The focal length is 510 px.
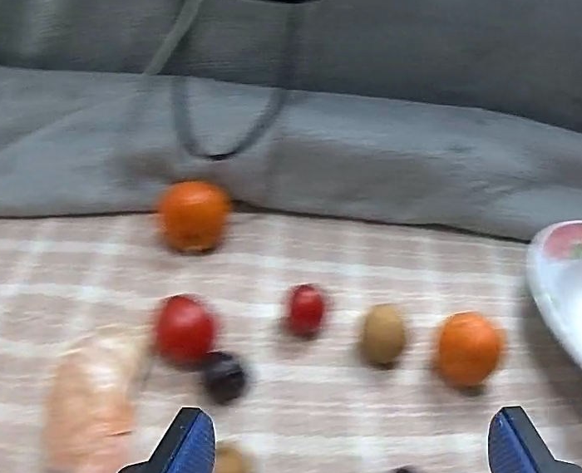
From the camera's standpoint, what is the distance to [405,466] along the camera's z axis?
0.204 metres

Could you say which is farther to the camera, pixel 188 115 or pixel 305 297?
pixel 188 115

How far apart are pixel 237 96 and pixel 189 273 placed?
115mm

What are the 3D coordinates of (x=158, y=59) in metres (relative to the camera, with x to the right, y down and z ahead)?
(-0.091, -0.119, 0.322)

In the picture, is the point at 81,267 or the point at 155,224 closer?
the point at 81,267

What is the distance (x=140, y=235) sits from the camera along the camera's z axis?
0.301m

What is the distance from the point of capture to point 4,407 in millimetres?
200

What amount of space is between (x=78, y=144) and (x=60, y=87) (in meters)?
0.045

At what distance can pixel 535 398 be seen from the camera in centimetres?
23.9

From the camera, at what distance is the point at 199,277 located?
281 mm

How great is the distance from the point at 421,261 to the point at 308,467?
16.2 centimetres

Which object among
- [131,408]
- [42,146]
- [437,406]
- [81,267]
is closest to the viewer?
[131,408]

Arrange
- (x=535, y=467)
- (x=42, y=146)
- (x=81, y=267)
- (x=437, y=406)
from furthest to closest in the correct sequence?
(x=42, y=146) > (x=81, y=267) > (x=437, y=406) > (x=535, y=467)

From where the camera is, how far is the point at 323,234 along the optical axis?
32.3cm

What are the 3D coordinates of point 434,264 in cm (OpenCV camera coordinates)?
(9.1, 1.7, 31.6)

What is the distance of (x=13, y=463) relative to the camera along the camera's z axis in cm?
17.9

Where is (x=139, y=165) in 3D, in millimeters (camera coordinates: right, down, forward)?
(-94, -45, 307)

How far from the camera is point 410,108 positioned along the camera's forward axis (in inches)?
12.92

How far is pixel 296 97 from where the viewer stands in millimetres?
319

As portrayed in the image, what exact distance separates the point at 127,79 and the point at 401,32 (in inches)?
7.15

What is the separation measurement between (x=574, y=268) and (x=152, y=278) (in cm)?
26.5

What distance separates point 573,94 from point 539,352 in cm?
20.5

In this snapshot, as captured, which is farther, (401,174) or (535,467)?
(401,174)
